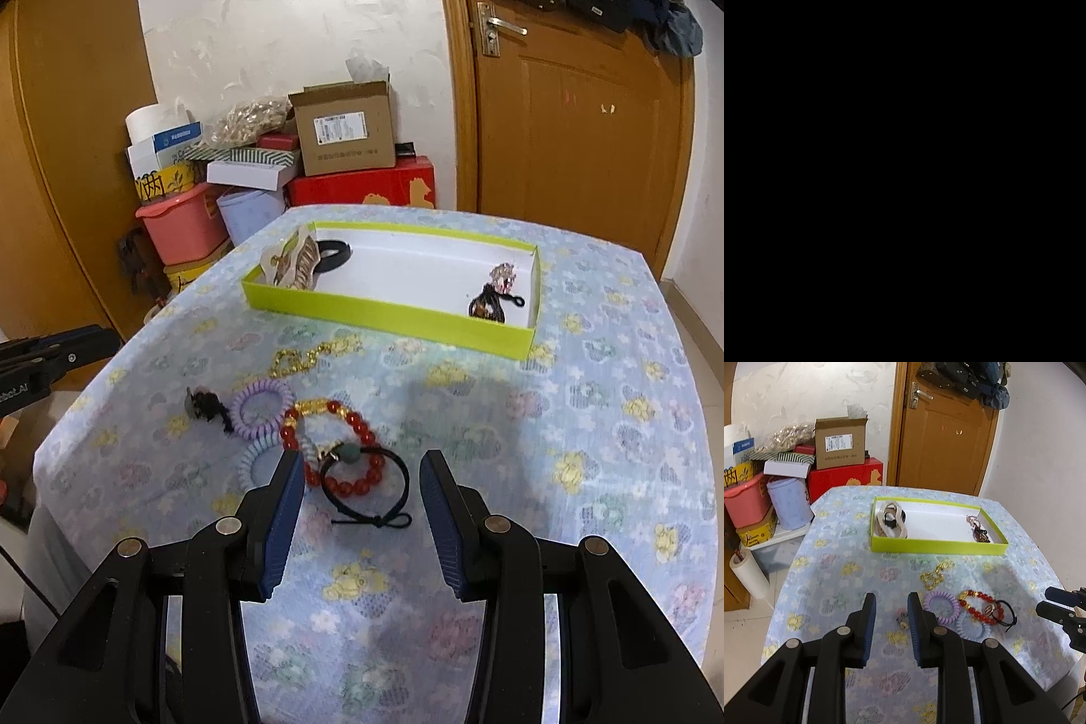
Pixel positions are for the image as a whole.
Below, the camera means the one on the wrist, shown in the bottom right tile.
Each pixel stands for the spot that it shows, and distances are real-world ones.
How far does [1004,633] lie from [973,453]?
1373 millimetres

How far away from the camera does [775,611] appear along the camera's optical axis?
0.172m

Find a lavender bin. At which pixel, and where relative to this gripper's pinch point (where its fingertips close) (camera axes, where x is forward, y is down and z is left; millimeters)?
[790, 506], offset (516, -216, 507)

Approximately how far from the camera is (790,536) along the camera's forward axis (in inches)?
27.13

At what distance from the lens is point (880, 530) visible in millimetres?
310

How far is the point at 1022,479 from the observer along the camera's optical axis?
1.097m

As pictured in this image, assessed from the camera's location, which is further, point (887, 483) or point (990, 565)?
point (887, 483)

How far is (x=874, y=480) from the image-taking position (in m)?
0.880

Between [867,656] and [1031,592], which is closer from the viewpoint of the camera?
[867,656]

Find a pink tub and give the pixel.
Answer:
(746, 498)

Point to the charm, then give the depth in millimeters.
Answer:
(901,616), 207 millimeters

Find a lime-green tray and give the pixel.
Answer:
(937,548)

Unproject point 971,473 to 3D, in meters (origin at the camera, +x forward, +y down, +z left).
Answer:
(1.316, -0.599, -0.584)

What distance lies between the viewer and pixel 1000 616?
0.214m

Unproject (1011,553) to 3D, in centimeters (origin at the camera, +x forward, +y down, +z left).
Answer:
(34.9, 1.9, -25.3)

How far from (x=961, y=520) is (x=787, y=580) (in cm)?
39.8

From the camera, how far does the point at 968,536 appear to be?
364 millimetres

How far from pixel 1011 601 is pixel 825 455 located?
34.46 inches

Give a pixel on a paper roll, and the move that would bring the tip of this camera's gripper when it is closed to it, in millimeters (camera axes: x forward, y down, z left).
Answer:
[748,575], offset (405, 95, 703)

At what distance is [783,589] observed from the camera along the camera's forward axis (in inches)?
7.97

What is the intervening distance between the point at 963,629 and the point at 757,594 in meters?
0.940

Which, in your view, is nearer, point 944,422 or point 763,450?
point 763,450

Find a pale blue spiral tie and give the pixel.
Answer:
(971, 628)
